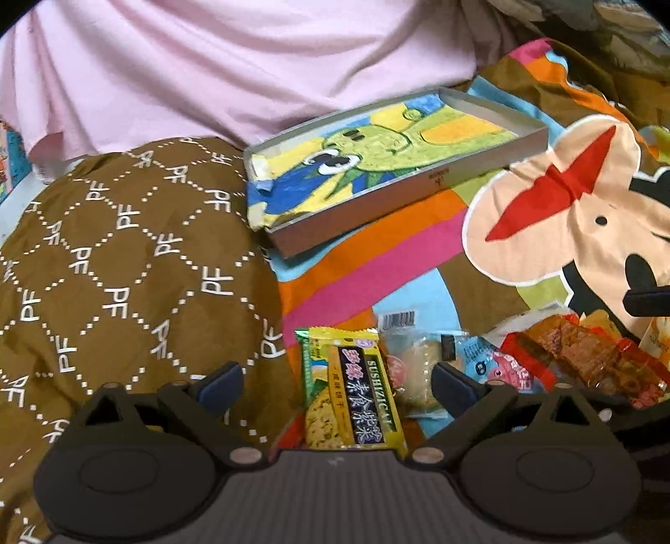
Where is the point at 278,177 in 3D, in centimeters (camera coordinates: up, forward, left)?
(15.2, 39.4, 7.9)

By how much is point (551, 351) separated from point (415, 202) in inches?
7.45

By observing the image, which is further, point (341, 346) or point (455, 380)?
point (341, 346)

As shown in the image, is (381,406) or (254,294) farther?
(254,294)

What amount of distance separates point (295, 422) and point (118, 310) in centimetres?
18.1

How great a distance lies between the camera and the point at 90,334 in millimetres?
203

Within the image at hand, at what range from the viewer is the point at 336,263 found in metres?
0.280

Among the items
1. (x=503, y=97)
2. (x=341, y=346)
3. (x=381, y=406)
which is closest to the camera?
(x=381, y=406)

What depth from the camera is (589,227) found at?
21.7 centimetres

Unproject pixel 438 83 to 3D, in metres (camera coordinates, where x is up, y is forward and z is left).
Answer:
(0.366, 0.439, -0.178)

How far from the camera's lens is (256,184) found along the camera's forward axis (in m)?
0.355

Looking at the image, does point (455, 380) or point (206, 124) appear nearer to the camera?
point (455, 380)

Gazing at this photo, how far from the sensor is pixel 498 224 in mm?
254

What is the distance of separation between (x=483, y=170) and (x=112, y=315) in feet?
1.261

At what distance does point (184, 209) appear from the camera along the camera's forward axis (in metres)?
0.278

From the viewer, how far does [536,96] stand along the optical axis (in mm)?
300

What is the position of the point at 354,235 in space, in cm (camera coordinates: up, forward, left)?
(5.2, 29.0, -1.6)

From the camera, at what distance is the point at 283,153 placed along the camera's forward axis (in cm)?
43.6

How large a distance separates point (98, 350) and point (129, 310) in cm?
4.6

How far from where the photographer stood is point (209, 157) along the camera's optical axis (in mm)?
344

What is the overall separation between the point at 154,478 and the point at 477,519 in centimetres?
6.1

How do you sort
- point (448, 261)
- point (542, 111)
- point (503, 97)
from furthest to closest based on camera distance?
point (503, 97) → point (542, 111) → point (448, 261)

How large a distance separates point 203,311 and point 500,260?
244mm
